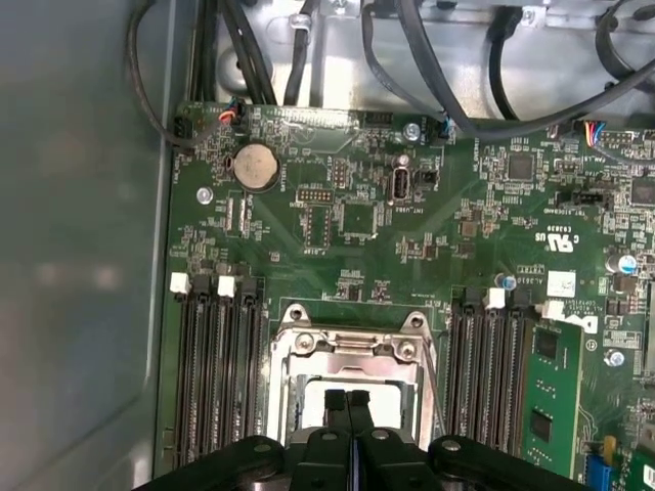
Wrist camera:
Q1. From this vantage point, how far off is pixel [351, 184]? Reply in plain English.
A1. The camera's distance to pixel [351, 184] comes out to 189 mm.

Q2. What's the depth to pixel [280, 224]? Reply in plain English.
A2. From the viewpoint of this photo, pixel [280, 224] is 189 mm away.

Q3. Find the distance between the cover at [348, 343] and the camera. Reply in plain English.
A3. In this image, the depth of the cover at [348, 343] is roughly 183 mm.

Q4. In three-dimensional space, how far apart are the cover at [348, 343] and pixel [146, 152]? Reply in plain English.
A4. A straight line from the cover at [348, 343] to pixel [146, 152] would be 119 mm long.

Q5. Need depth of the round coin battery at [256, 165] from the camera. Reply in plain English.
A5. The range from the camera to the round coin battery at [256, 165] is 183 mm.

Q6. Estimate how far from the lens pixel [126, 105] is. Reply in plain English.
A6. In camera coordinates, pixel [126, 105] has a depth of 150 mm.

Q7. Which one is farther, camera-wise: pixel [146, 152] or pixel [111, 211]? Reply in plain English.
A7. Seen from the camera, of pixel [146, 152] and pixel [111, 211] the further one is pixel [146, 152].

